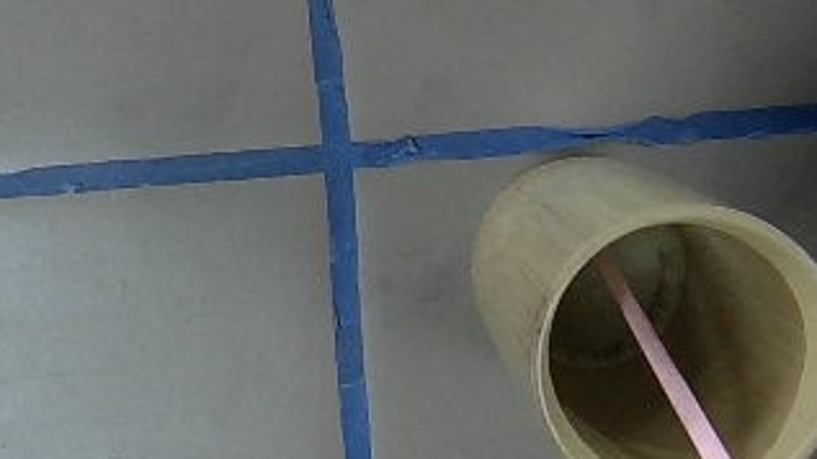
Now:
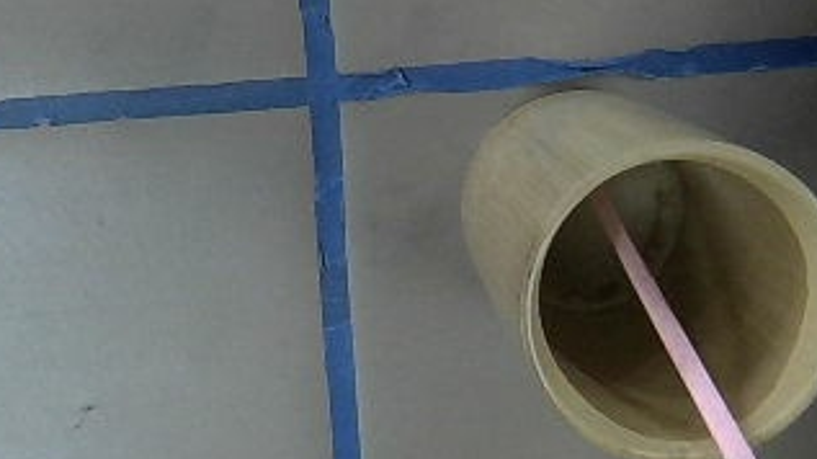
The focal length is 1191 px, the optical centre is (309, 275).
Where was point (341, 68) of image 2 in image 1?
[355, 136]
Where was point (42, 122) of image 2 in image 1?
[68, 189]
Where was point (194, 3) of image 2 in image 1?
[214, 76]
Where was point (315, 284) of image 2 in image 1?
[330, 344]
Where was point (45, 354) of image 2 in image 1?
[68, 413]
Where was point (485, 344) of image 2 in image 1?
[496, 401]
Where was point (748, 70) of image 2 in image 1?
[745, 137]
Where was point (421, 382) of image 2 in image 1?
[434, 439]
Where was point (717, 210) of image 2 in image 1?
[718, 270]
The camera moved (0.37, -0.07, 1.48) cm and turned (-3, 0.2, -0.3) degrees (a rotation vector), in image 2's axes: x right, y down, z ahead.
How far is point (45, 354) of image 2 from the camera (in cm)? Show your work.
In image 1: (68, 413)
Lens distortion: small
With the camera's turn undone = (68, 413) rotated by (3, -0.2, 0.3) degrees = (64, 349)
Shift in x = 64 - 45 = 19 px
Pixels from centre = 64 - 309 = -245 px
Depth = (focal length * move right - pixels from centre * move ahead) / shift = (1191 * 0.37 - (-245) * 1.48) / 19 = (440.67 - (-362.6)) / 19 = 803.27 / 19 = 42.3 cm
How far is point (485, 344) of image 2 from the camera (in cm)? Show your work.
In image 1: (496, 401)
Lens distortion: small
With the camera's turn undone = (496, 401) rotated by (3, -0.2, 0.3) degrees = (490, 339)
Shift in x = 490 - 485 = 5 px, too small to triangulate
Depth by eye ~ 42.6 cm
